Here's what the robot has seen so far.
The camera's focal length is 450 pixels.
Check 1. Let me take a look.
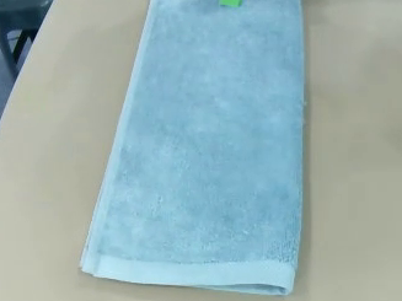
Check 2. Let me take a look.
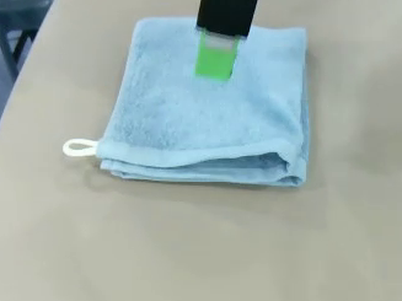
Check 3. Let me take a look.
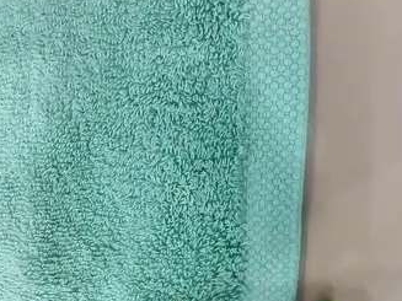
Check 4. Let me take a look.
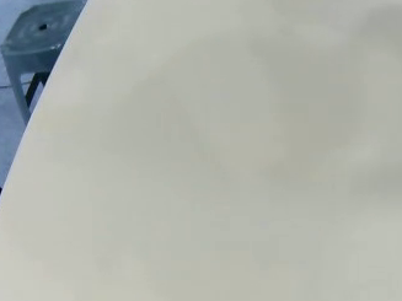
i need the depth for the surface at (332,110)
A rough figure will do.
445 millimetres
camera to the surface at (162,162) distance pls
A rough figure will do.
422 millimetres
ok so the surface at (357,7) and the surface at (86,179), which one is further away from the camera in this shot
the surface at (357,7)
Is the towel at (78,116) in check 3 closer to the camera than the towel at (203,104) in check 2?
yes
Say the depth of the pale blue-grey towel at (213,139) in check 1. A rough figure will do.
392 millimetres
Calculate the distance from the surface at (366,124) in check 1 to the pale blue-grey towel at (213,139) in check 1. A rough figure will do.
142 millimetres
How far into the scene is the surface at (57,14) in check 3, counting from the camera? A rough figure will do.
137 millimetres
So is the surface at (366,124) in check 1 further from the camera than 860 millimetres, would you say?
no
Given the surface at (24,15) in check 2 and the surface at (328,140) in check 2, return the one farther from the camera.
the surface at (24,15) in check 2
